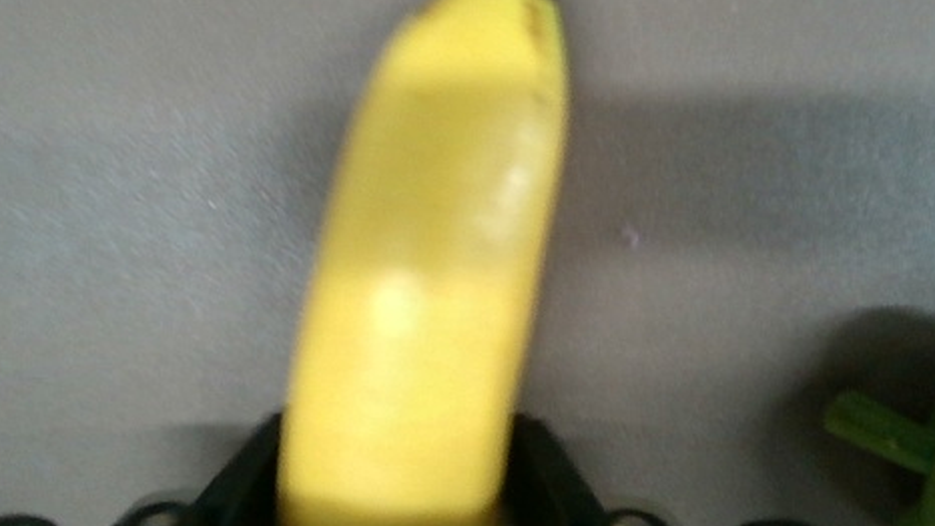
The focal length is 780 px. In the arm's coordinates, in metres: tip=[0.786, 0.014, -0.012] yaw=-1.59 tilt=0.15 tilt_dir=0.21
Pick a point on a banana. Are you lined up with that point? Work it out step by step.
Banana: pixel (434, 237)
Where the gripper would land: (407, 479)
Offset right in the image ≈ 0.010 m
Offset up in the image ≈ 0.051 m
Image right, in the arm's axes = (cos(yaw), sin(yaw)) = (cos(-1.59), sin(-1.59)) = (-0.019, -1.000)
Image up, in the arm's axes = (-sin(yaw), cos(yaw)) = (1.000, -0.019)
Move = offset right · image right + offset up · image up = 0.010 · (-0.019, -1.000) + 0.051 · (1.000, -0.019) = (0.051, -0.011) m
Target = tip + move = (0.786, 0.014) + (0.051, -0.011) = (0.837, 0.003) m
Length of the move = √(0.051² + (-0.011)²) = 0.052 m
Lined up (within 0.02 m)? 0.052 ≥ 0.02, so no
